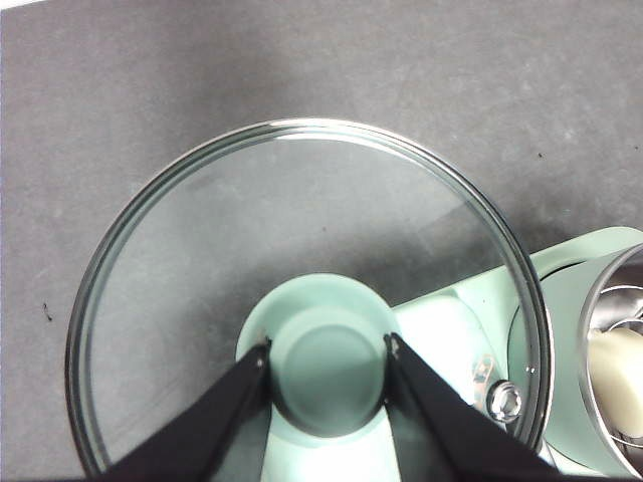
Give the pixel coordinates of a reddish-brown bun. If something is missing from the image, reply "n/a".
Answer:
n/a
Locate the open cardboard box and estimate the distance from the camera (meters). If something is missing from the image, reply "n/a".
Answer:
n/a
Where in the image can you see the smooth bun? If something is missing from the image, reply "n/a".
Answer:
(620,378)
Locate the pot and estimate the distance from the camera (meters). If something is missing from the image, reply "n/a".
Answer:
(614,302), 0.322 meters
